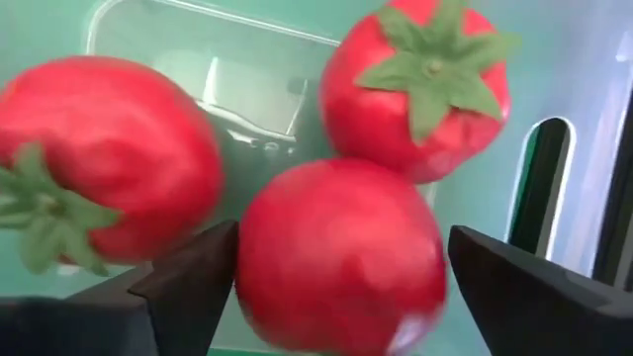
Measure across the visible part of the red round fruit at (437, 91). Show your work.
Real span ≈ 6.1 cm
Edges: (320, 91), (507, 91)
Apparent span = 507 − 320 = 187 px
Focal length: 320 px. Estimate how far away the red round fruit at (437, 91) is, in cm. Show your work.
Distance = focal length × real span / apparent span = 320 × 6.1 / 187 = 10.4 cm
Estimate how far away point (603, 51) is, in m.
0.176
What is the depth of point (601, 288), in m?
0.064
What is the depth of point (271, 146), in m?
0.157
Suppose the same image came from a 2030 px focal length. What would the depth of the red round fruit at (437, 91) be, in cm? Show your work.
Distance = focal length × real span / apparent span = 2030 × 6.1 / 187 = 66.2 cm
